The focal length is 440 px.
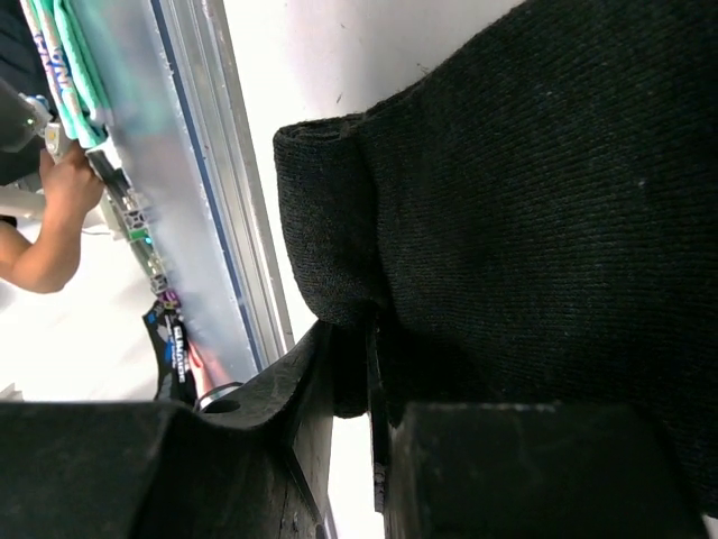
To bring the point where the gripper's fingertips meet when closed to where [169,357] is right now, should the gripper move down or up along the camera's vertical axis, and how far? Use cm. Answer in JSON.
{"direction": "down", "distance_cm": 14.5}

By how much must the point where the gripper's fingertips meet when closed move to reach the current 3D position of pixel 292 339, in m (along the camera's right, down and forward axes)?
(-0.042, 0.027, 0.127)

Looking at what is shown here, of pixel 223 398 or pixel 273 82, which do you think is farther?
pixel 273 82

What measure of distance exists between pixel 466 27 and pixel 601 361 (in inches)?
2.74

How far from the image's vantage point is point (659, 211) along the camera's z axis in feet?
0.217

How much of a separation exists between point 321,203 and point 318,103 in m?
0.041

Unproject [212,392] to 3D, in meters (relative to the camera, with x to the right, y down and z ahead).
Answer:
(-0.255, 0.205, 0.721)

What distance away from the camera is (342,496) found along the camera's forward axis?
1.038 ft

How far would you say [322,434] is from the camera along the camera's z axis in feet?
0.338

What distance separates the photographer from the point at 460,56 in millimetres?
82

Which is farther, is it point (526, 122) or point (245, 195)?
point (245, 195)

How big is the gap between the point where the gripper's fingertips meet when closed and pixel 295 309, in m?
0.095

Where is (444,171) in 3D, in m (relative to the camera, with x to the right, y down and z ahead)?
(0.017, -0.021, 0.095)

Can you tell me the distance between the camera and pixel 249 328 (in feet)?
1.113

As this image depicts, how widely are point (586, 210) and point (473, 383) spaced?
5.6 centimetres

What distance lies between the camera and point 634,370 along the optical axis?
0.262ft

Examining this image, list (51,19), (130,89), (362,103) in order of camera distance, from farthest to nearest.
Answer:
(51,19)
(130,89)
(362,103)

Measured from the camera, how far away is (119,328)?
3.318ft

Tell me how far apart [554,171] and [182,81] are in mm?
231

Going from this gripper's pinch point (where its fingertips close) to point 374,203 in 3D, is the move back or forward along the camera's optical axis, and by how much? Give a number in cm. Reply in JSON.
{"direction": "back", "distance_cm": 2.9}

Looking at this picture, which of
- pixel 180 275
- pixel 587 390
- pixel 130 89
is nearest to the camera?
pixel 587 390

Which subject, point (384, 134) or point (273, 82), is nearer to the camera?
point (384, 134)

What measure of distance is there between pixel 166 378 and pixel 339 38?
2.629 feet

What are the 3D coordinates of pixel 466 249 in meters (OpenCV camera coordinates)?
(0.022, -0.004, 0.100)

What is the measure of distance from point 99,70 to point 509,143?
1.654 feet

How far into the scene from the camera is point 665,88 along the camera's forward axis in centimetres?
5.9

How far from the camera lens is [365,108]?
0.398 feet
